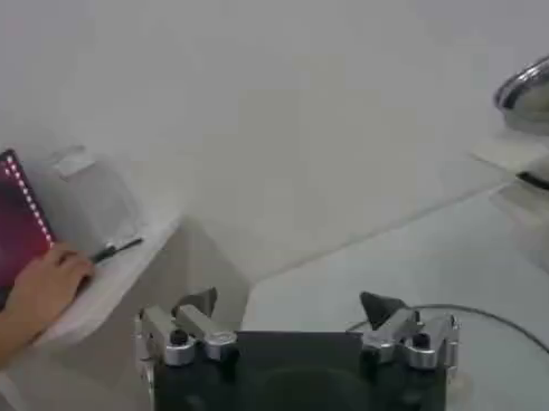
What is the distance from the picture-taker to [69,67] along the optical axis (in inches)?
25.95

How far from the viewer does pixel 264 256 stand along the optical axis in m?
0.76

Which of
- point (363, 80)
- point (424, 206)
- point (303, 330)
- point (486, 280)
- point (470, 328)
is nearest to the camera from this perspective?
point (470, 328)

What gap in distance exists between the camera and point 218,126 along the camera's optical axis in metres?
0.68

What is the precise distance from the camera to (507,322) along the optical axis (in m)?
0.40

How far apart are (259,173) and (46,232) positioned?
0.43m

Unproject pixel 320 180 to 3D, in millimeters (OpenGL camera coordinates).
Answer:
(86, 47, -694)

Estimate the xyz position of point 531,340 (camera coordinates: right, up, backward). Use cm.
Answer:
(26.1, -13.7, -37.4)

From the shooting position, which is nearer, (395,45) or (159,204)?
(395,45)

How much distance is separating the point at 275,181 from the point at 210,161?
0.423 feet

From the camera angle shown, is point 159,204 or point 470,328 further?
point 159,204

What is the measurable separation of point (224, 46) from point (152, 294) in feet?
1.78

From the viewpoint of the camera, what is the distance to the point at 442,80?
614mm

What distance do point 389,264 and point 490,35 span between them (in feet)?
1.31

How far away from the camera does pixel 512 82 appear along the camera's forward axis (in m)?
0.40

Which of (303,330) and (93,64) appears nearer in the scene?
(303,330)

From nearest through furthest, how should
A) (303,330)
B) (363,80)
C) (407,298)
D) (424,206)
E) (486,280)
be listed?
(486,280), (407,298), (303,330), (363,80), (424,206)

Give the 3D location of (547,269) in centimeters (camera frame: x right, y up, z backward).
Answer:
(32.9, -7.7, -44.3)

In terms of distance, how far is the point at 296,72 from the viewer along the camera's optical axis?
2.061ft

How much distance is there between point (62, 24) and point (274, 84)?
1.261ft

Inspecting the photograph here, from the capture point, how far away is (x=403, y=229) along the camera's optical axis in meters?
0.68

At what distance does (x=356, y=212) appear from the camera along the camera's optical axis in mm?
709

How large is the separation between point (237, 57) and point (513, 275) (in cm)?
52.5
